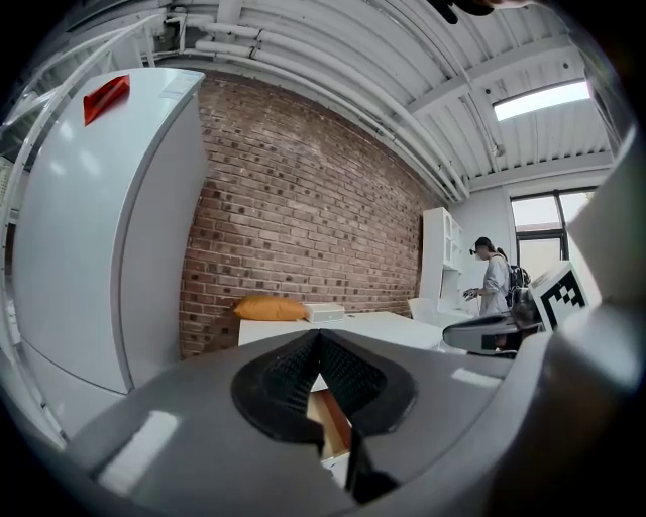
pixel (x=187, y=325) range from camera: 646 mm
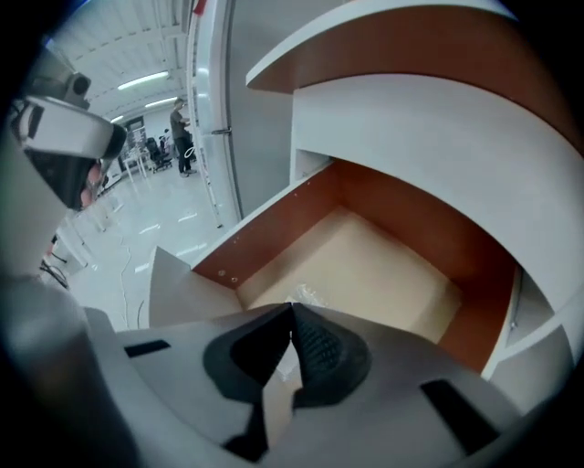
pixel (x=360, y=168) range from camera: 178 mm
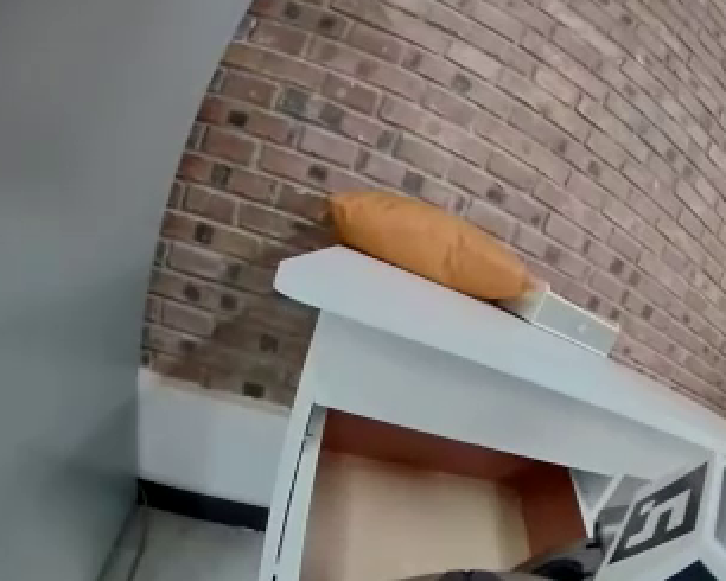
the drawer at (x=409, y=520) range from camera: 323 mm
